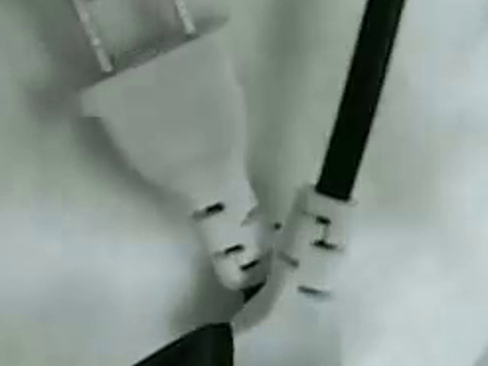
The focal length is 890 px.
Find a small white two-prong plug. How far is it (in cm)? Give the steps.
Location: (166, 99)
Endpoints: (107, 131), (241, 99)
Apparent span = √((241 − 107)² + (131 − 99)²) = 138 px
True span ≈ 2.1 cm
Distance from the camera = focal length × true span / apparent span = 890 × 2.1 / 138 = 13.5 cm
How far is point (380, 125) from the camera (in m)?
0.140
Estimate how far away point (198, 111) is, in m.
0.137
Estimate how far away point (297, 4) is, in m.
0.133
